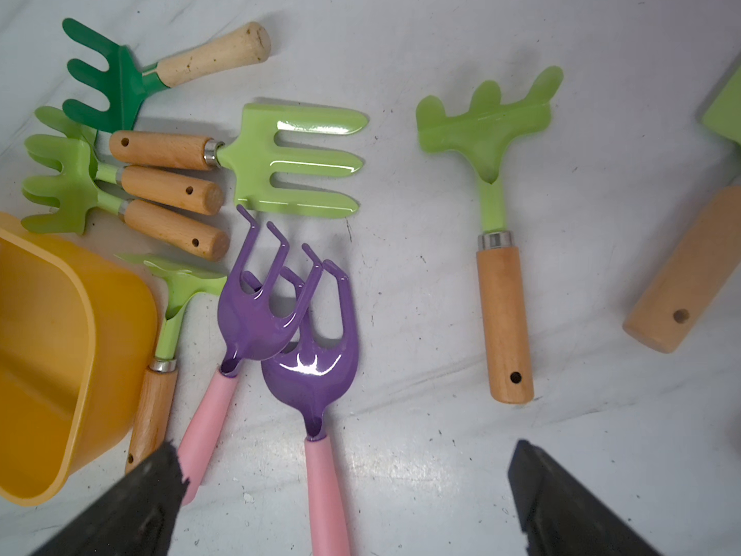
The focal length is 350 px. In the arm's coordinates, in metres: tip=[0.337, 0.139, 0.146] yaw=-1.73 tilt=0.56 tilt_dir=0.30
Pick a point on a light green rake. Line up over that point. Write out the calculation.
Light green rake: pixel (496, 237)
Where the gripper would land: (406, 360)
Offset right in the image ≈ 0.053 m
Offset up in the image ≈ 0.070 m
Image right, in the arm's axes = (cos(yaw), sin(yaw)) = (cos(-1.73), sin(-1.73)) = (-0.159, -0.987)
Image up, in the arm's axes = (-sin(yaw), cos(yaw)) = (0.987, -0.159)
Move = offset right · image right + offset up · image up = 0.053 · (-0.159, -0.987) + 0.070 · (0.987, -0.159) = (0.061, -0.063) m
Target = tip + move = (0.337, 0.139) + (0.061, -0.063) = (0.398, 0.076) m
Length of the move = √(0.061² + (-0.063)²) = 0.088 m
Lined up before the move (within 0.02 m)? 0.088 ≥ 0.02, so no
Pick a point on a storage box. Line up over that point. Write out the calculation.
Storage box: pixel (3, 334)
Where the gripper would land: (406, 360)
Offset right in the image ≈ -0.379 m
Offset up in the image ≈ -0.002 m
Image right, in the arm's axes = (cos(yaw), sin(yaw)) = (cos(-1.73), sin(-1.73)) = (-0.159, -0.987)
Image up, in the arm's axes = (-sin(yaw), cos(yaw)) = (0.987, -0.159)
Move = offset right · image right + offset up · image up = -0.379 · (-0.159, -0.987) + (-0.002) · (0.987, -0.159) = (0.058, 0.374) m
Target = tip + move = (0.337, 0.139) + (0.058, 0.374) = (0.395, 0.513) m
Length of the move = √(0.058² + 0.374²) = 0.378 m
Lined up before the move (within 0.02 m)? 0.378 ≥ 0.02, so no
